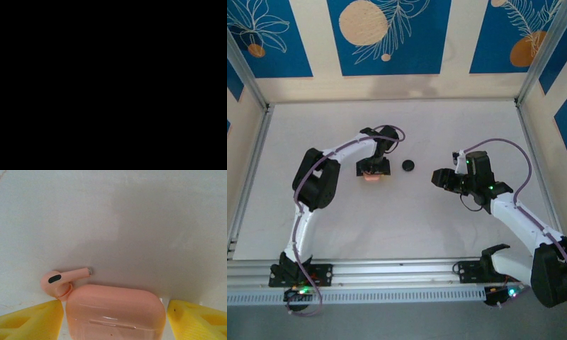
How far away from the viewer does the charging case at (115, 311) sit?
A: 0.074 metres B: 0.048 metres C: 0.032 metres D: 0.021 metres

A

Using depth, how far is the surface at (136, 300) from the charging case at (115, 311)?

0.013 metres

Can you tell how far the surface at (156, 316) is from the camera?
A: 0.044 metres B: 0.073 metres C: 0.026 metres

B

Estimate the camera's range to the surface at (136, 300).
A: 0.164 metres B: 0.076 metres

B

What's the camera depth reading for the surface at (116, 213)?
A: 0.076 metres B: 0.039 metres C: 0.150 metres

A

